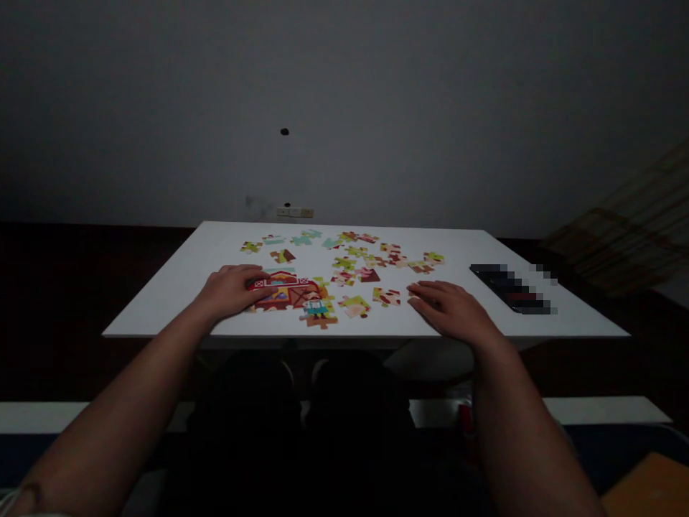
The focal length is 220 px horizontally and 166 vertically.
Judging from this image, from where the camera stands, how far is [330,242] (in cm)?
59.9

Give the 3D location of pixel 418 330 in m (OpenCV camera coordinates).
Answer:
(0.124, 0.163, 0.407)

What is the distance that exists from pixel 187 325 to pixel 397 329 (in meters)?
0.33

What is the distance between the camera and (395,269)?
54.0cm

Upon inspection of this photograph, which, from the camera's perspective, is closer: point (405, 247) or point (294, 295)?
point (294, 295)

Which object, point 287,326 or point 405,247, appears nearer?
point 287,326

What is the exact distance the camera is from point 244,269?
1.334 feet

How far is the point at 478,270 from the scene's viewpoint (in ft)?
1.88

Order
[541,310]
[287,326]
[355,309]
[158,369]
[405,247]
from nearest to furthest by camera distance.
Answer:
[158,369] → [287,326] → [355,309] → [541,310] → [405,247]

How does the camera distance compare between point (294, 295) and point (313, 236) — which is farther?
point (313, 236)

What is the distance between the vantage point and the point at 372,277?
1.640 feet

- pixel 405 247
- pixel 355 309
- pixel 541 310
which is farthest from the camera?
pixel 405 247

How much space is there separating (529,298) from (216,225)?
0.79m

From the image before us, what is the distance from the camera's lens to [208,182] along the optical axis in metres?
1.15

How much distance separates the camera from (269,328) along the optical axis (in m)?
0.35

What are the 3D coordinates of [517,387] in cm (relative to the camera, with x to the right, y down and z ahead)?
(22.7, 22.8, 33.4)

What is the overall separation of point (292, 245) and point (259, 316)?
0.26m

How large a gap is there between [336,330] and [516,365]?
9.98 inches

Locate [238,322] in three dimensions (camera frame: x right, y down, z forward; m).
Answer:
(-0.178, 0.142, 0.352)

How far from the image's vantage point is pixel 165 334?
0.903 feet

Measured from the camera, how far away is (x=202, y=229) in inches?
22.70

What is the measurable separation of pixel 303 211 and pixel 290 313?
4.165ft

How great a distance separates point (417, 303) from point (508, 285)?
0.23m
